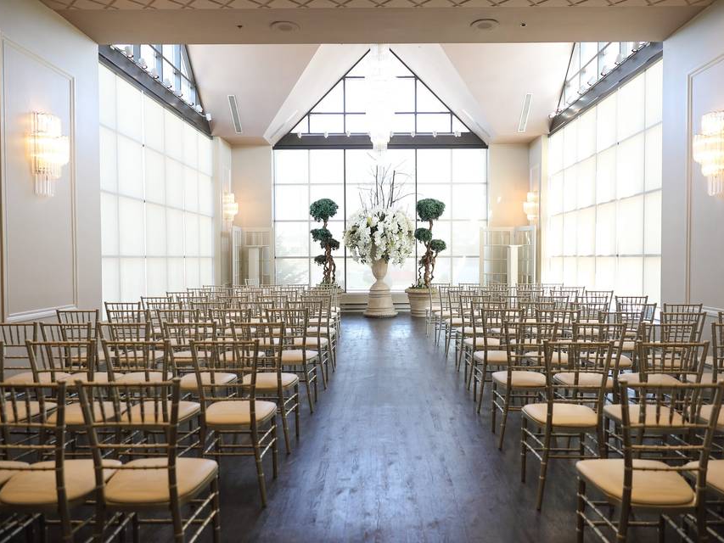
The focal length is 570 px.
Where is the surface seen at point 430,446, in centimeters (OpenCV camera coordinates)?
(47, 121, 390)

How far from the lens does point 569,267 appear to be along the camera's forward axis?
11333 mm

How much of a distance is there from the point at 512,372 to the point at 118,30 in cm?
601

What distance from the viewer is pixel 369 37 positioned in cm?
702

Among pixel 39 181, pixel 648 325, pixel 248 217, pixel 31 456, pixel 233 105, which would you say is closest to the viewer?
pixel 31 456

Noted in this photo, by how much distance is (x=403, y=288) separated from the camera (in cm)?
1460

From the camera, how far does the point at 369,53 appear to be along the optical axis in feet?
45.9

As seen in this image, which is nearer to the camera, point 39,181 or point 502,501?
point 502,501

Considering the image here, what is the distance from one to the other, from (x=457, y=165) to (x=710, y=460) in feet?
41.1

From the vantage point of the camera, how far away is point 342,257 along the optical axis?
47.5 feet

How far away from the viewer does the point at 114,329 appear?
14.4 feet

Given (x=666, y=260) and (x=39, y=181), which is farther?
(x=666, y=260)

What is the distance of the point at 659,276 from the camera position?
7813mm

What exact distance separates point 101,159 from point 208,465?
658 cm

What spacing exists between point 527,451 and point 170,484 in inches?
96.8

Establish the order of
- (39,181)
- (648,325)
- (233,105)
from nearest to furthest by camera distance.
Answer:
(648,325) → (39,181) → (233,105)

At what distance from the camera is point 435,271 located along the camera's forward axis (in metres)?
14.6

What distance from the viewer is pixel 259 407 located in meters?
3.26

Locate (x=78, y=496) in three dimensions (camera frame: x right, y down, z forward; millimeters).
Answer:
(-1063, 845, 2163)

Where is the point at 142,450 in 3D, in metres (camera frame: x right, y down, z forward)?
(-1.43, 1.17, 3.74)

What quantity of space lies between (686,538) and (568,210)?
1004 centimetres

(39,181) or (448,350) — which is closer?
(39,181)

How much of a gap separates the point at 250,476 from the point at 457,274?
1167 cm
